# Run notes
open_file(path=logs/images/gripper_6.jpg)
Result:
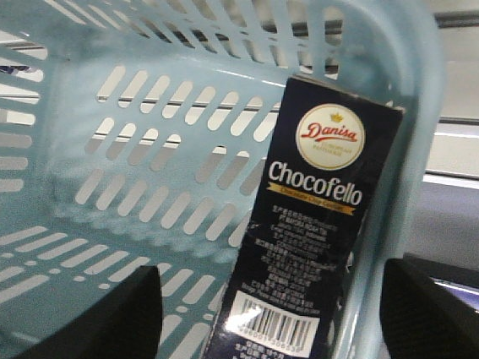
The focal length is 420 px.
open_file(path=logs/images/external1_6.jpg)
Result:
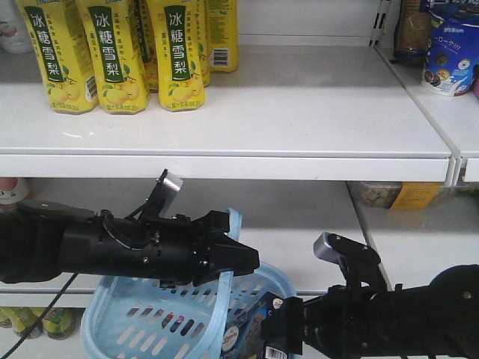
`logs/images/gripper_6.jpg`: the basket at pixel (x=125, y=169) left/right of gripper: left
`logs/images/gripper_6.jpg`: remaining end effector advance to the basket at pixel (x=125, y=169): 20.2 centimeters
